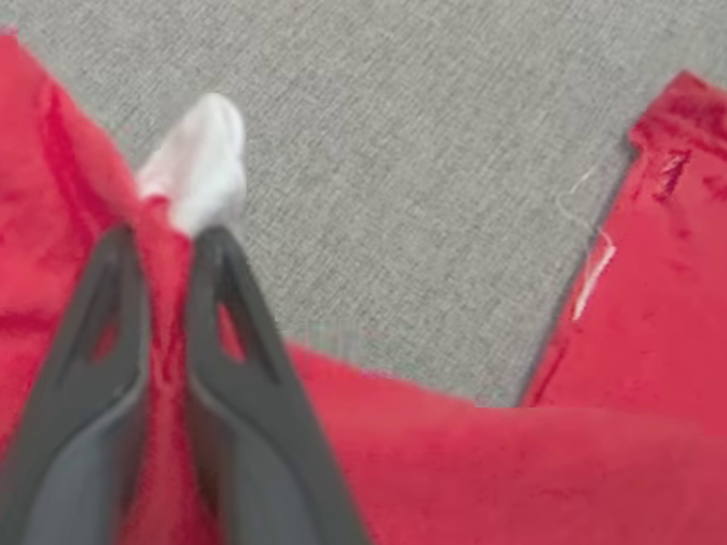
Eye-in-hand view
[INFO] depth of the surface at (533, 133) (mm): 274
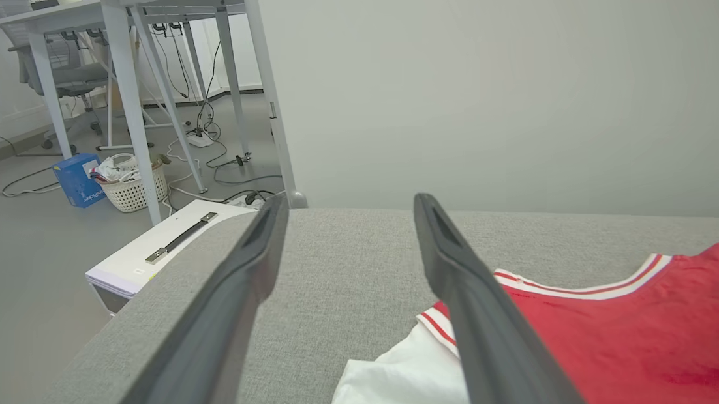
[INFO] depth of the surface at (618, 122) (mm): 514
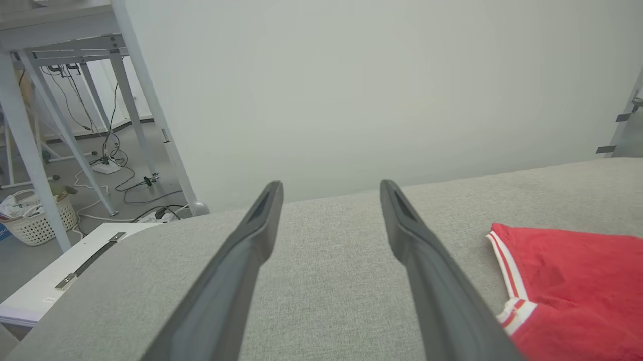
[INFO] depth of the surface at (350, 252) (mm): 295
